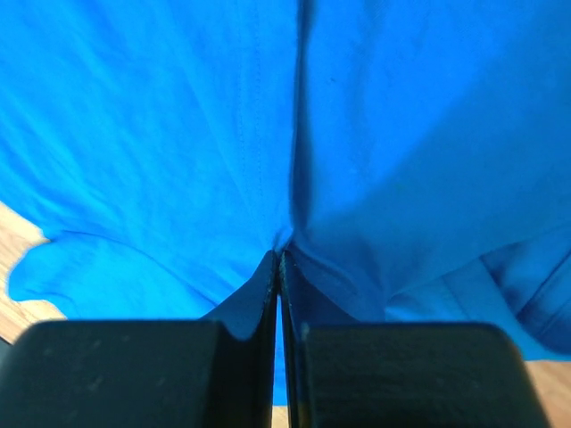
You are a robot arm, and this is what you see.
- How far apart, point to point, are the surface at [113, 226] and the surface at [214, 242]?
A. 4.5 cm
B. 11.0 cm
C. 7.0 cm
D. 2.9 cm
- C
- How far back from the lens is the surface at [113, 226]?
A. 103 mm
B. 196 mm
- B
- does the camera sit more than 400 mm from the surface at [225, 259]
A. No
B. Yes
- A
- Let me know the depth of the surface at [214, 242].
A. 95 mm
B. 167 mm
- B
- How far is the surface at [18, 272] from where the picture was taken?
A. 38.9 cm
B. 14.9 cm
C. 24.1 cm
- C
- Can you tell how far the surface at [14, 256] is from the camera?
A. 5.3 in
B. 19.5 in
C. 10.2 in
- C
